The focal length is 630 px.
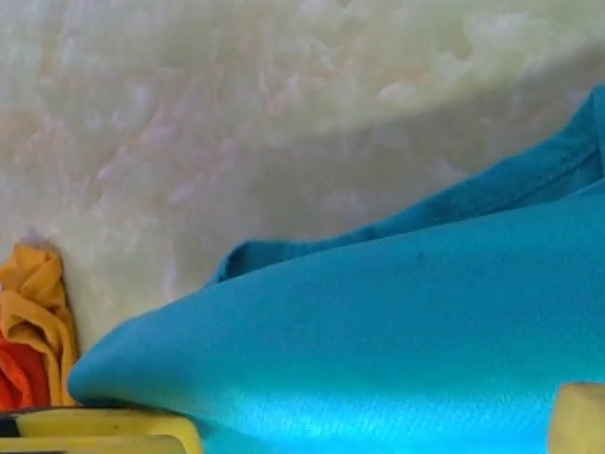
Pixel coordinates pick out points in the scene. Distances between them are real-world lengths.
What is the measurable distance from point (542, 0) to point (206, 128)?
0.156m

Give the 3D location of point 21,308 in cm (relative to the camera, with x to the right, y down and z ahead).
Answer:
(-17.3, 5.1, 37.9)

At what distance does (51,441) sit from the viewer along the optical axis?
17.7cm

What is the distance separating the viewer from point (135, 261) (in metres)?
0.343

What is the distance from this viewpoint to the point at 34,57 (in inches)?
15.59

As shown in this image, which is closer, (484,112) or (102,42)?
(484,112)

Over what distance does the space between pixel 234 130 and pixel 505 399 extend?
0.572 ft

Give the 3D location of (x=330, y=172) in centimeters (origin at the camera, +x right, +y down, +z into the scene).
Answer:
(1.0, -2.1, 24.7)

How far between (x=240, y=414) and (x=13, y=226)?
325 mm

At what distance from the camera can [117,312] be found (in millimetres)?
360

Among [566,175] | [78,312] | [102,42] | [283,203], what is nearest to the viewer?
[566,175]

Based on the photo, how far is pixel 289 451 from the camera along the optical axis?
19.8cm

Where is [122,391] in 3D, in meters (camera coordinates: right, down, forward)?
(-0.063, 0.058, 0.221)

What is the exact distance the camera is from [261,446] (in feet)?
0.665

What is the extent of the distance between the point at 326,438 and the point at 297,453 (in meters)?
0.024

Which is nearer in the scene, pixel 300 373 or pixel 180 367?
pixel 300 373

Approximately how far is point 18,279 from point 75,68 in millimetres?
152

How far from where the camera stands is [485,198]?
0.657 ft

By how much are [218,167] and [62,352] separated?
0.183 meters

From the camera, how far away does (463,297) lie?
0.501 ft

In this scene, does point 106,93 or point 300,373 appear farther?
point 106,93

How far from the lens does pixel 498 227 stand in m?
0.156

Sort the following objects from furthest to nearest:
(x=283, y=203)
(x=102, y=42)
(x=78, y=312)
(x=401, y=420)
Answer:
(x=78, y=312) > (x=102, y=42) > (x=283, y=203) > (x=401, y=420)
